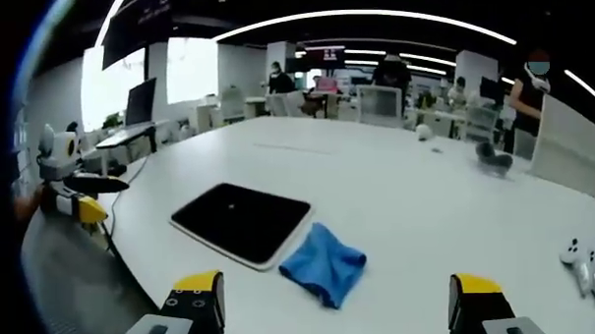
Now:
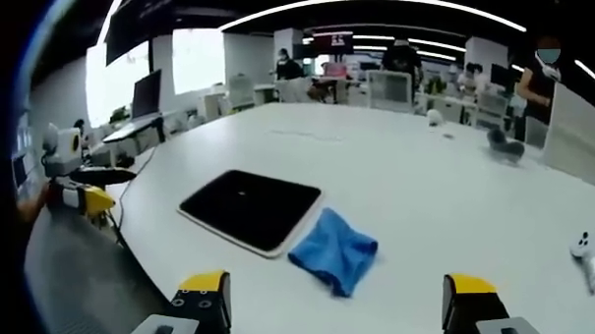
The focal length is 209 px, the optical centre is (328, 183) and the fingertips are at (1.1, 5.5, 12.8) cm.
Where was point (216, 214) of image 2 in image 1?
[207, 226]
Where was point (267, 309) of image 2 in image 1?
[258, 321]
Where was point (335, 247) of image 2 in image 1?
[324, 260]
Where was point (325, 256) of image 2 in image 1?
[314, 269]
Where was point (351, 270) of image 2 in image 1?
[340, 283]
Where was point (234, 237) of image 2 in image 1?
[225, 249]
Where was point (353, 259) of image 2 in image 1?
[342, 272]
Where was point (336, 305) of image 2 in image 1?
[325, 317]
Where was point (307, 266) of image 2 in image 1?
[297, 279]
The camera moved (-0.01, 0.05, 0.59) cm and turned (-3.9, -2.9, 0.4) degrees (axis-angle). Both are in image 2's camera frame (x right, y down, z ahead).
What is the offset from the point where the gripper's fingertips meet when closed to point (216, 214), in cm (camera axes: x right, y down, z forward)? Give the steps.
Same point in image 1: (207, 226)
Lens distortion: too large to triangulate
Depth ≈ 29.5 cm
Right of the camera ≈ -17.7 cm
Down from the camera ≈ 4.9 cm
From the fingertips = (right, down, depth) − fingertips = (-17.7, 4.9, 29.5) − (1.1, 5.5, 12.8) = (-18.8, -0.6, 16.7) cm
Between the fingers? no
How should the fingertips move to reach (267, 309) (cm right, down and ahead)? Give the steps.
Same point in image 1: (258, 321)
Lens distortion: too large to triangulate
Depth ≈ 17.6 cm
Right of the camera ≈ -6.2 cm
Down from the camera ≈ 12.8 cm
From the fingertips = (right, down, depth) − fingertips = (-6.2, 12.8, 17.6) − (1.1, 5.5, 12.8) = (-7.3, 7.3, 4.8) cm
Between the fingers? no
